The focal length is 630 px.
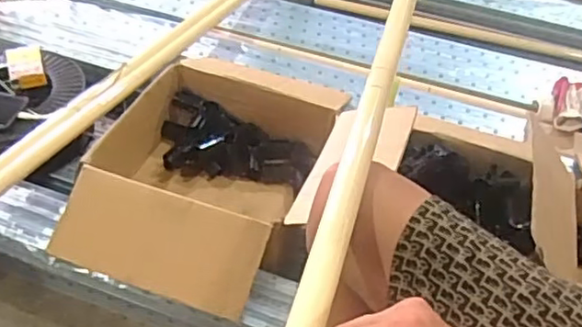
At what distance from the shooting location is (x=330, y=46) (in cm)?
138.8

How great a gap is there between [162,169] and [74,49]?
0.333 m

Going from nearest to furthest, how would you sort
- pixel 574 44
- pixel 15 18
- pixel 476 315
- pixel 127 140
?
pixel 476 315
pixel 127 140
pixel 15 18
pixel 574 44

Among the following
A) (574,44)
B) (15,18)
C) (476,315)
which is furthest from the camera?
(574,44)

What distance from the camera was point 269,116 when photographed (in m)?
1.127

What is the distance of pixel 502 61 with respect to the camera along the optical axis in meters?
1.380

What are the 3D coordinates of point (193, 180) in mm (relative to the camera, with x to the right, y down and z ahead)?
(-166, 28, 1098)

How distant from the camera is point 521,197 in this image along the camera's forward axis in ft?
3.267

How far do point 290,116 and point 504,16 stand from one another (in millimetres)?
750

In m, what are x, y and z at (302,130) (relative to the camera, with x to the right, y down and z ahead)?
(0.020, -0.058, 1.113)

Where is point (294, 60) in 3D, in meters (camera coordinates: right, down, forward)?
(0.008, -0.224, 1.354)

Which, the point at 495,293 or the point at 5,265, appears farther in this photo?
the point at 5,265

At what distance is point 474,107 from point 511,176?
0.305 metres

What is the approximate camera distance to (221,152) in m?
1.090

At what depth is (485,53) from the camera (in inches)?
55.16

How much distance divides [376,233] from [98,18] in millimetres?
1089

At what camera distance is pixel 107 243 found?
35.73 inches

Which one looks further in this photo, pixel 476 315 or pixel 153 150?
pixel 153 150

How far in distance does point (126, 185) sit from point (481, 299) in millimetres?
590

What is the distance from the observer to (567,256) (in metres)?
1.028

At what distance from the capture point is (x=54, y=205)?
3.252 ft

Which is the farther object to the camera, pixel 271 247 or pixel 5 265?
pixel 5 265

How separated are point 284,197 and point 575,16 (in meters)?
0.948
